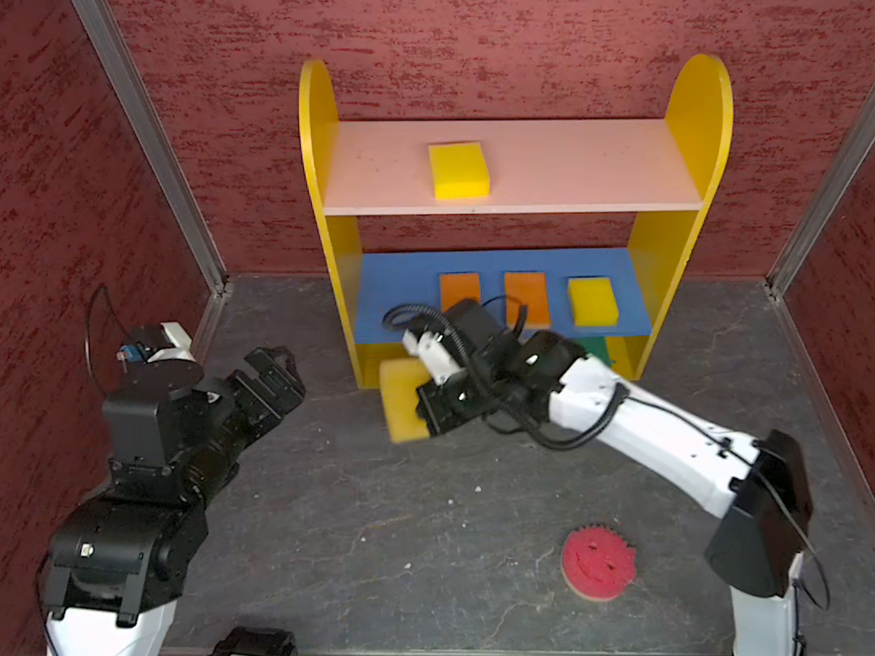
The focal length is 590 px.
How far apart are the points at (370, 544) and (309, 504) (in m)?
0.119
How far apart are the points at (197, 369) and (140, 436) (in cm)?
6.3
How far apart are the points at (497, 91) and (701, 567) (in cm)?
79.9
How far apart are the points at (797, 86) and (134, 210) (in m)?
1.101
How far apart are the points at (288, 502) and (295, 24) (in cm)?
72.6
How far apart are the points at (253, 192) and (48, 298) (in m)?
0.428
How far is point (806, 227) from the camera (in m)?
1.152
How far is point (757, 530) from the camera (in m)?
0.471
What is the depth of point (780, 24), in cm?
87.6
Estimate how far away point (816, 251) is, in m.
1.166
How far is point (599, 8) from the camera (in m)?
0.852
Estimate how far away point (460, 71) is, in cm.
91.9
